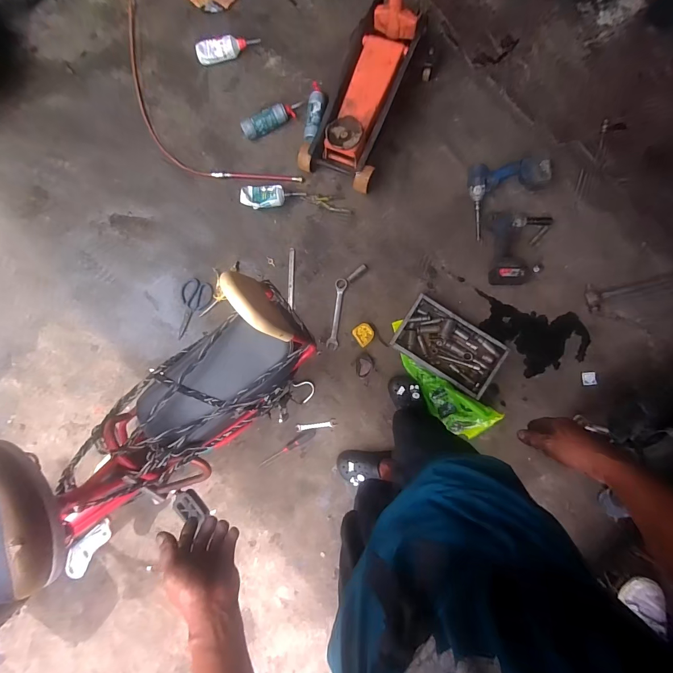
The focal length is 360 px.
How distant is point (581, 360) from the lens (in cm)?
119.5

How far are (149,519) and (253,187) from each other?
4.169ft

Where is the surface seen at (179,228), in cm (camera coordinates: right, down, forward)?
(-58.8, -40.5, 134.2)

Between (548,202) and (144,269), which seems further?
(144,269)

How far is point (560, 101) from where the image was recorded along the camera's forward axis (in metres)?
1.185

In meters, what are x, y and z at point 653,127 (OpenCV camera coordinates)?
(1.062, -0.699, 1.200)

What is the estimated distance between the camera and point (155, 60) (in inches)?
53.47

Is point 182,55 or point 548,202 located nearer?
point 548,202

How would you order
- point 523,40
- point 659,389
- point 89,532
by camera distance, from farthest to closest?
1. point 523,40
2. point 659,389
3. point 89,532

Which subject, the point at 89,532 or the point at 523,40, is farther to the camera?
the point at 523,40

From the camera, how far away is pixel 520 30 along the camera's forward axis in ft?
4.078

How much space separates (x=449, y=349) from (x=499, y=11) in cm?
119.3

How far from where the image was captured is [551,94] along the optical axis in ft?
3.895

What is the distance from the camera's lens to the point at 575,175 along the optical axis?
3.811 ft

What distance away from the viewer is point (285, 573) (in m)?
1.246

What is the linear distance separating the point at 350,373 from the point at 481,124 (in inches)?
38.36

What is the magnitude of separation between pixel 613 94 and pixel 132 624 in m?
2.543

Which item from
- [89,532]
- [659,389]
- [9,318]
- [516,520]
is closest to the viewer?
[516,520]

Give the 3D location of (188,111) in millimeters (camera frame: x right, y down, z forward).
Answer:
(-559, -853, 1357)

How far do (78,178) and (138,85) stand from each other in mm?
427

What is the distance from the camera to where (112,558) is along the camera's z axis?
1.321 meters

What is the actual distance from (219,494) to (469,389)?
949 mm

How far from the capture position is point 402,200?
4.200 ft
